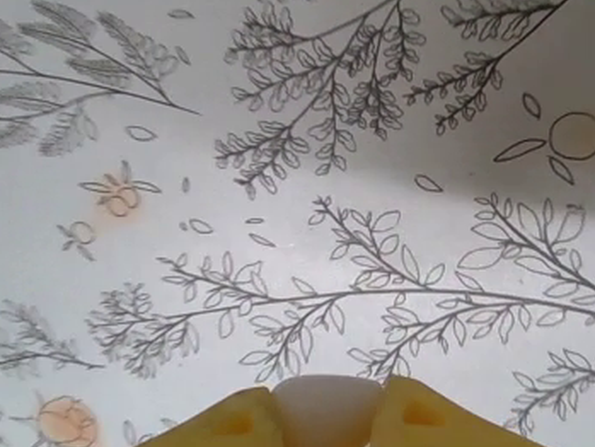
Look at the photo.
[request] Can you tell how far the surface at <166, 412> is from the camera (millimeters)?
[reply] 169
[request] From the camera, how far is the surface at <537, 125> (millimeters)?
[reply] 116
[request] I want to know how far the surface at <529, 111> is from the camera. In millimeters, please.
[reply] 116
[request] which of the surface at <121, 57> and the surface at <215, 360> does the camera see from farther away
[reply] surface at <215, 360>
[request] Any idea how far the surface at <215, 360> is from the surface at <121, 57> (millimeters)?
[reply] 72
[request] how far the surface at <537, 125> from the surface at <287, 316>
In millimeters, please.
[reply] 66
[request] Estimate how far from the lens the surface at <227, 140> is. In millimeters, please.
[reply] 136
